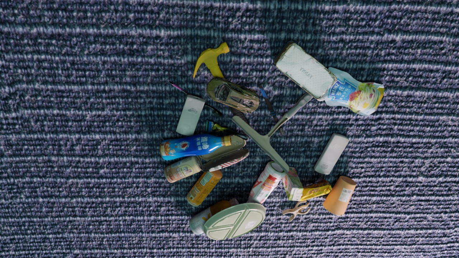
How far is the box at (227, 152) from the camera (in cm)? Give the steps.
Edges: (203, 165), (245, 144)
True size ≈ 14.9 cm
Size in the image = √((245 − 203)² + (165 − 144)²) = 47 px
Focal length ≈ 330 px
Depth = focal length × true size ÷ size in the image = 330 × 14.9 ÷ 47 = 104.6 cm
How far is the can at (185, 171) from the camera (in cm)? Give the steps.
Edges: (165, 176), (201, 161)
True size ≈ 12.6 cm
Size in the image = √((201 − 165)² + (176 − 161)²) = 39 px
Depth = focal length × true size ÷ size in the image = 330 × 12.6 ÷ 39 = 106.6 cm
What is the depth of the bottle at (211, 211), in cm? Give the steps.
Edges: (193, 232), (234, 198)
True size ≈ 18.7 cm
Size in the image = √((234 − 193)² + (232 − 198)²) = 53 px
Depth = focal length × true size ÷ size in the image = 330 × 18.7 ÷ 53 = 116.4 cm
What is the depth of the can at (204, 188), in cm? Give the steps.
Edges: (218, 170), (191, 205)
True size ≈ 15.0 cm
Size in the image = √((218 − 191)² + (205 − 170)²) = 44 px
Depth = focal length × true size ÷ size in the image = 330 × 15.0 ÷ 44 = 112.5 cm
